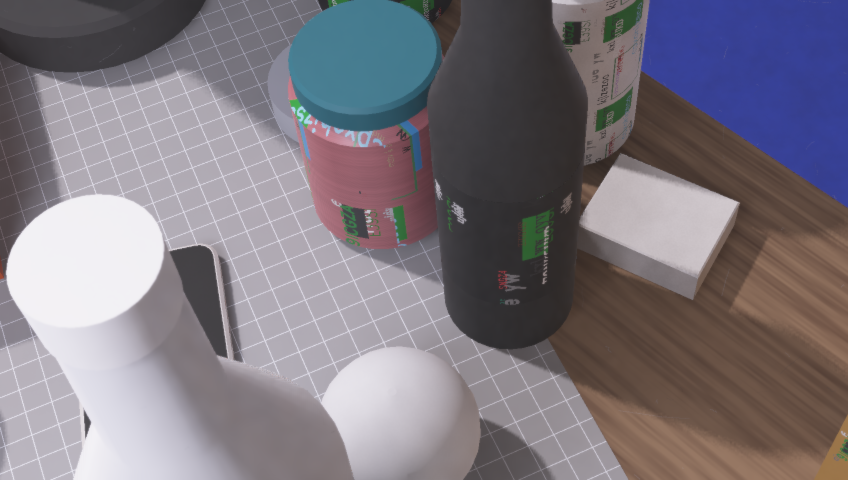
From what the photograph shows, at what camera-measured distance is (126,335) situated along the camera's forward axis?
0.766ft

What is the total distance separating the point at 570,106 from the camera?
17.41 inches

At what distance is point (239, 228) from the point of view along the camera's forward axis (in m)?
0.605

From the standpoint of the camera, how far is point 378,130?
519 mm

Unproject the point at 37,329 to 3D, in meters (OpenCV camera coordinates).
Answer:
(-0.073, 0.017, 0.233)

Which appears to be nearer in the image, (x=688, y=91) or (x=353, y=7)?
(x=353, y=7)

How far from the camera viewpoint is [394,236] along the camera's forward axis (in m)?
0.577

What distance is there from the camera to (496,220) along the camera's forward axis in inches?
18.63

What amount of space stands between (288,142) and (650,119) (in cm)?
18.5

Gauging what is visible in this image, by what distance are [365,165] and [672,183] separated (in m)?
0.150

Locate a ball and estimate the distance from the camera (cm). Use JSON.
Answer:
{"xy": [404, 416], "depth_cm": 47.2}

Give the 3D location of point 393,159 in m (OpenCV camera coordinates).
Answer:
(-0.013, -0.035, 0.530)

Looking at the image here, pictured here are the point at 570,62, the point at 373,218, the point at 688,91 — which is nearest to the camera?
the point at 570,62

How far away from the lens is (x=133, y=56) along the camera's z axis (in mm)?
663

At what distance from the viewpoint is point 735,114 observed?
171.8 centimetres

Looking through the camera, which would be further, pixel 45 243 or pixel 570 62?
pixel 570 62

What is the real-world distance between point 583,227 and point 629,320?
0.156 feet

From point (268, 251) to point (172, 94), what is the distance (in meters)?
0.117
